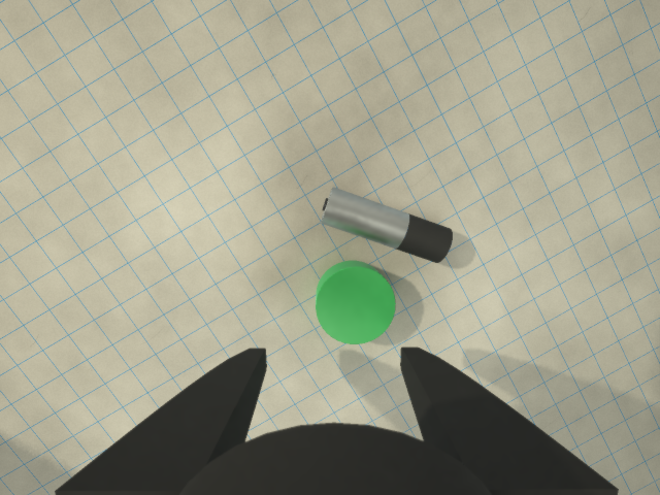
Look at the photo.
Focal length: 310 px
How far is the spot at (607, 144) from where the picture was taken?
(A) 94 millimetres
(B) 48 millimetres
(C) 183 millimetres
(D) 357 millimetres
C
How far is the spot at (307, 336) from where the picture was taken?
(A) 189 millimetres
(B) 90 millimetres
A
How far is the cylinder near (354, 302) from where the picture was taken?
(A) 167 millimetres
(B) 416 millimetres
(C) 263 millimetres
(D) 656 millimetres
A
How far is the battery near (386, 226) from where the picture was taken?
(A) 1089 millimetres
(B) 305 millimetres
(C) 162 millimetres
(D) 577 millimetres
C
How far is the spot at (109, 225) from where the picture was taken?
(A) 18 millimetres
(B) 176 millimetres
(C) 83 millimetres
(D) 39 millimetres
B
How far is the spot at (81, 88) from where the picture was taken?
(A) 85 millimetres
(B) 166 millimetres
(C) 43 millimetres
B
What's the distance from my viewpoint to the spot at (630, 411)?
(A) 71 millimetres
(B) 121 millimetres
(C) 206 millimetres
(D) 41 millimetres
C
